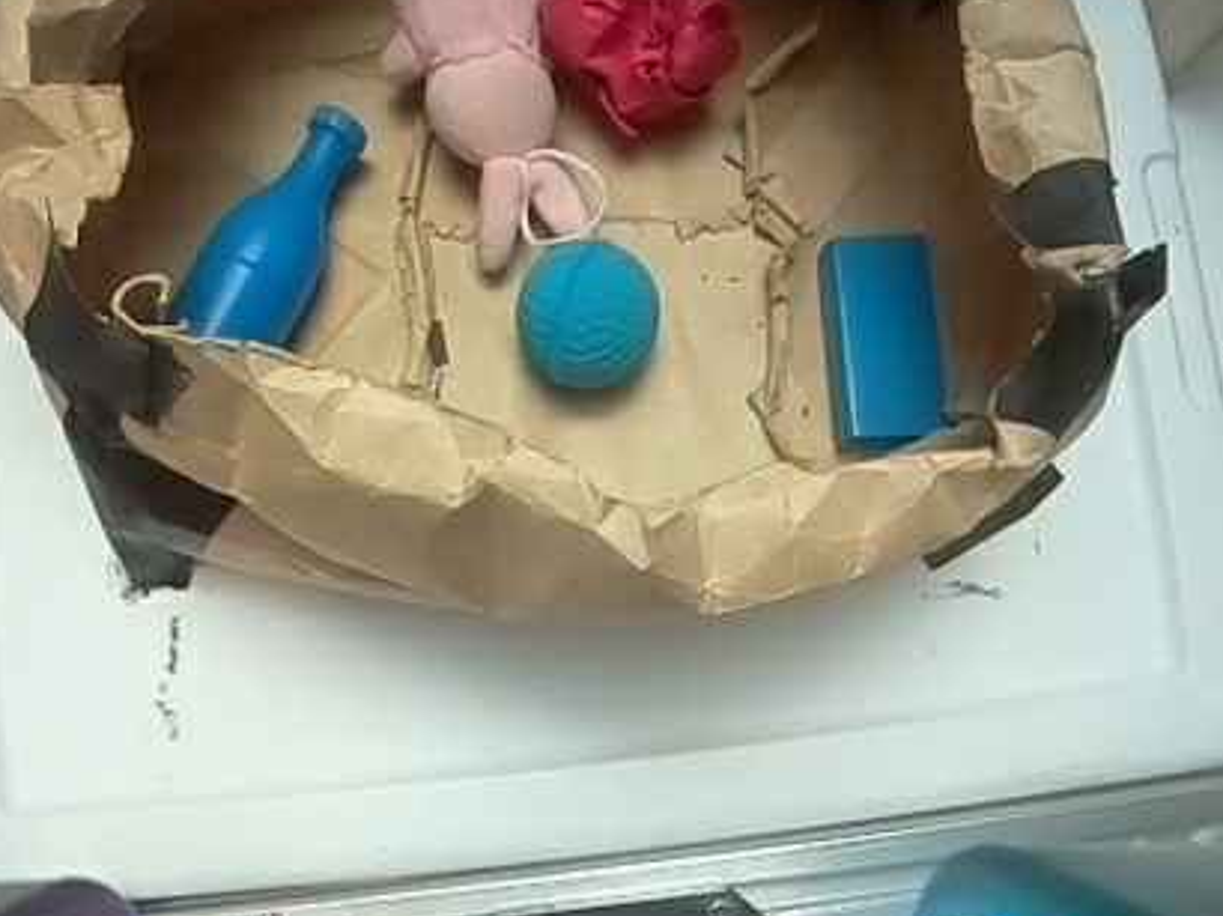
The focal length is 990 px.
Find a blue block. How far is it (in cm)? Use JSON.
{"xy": [875, 278], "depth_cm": 29.0}
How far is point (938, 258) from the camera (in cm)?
29.3
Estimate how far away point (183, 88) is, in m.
0.31
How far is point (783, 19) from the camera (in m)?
0.30
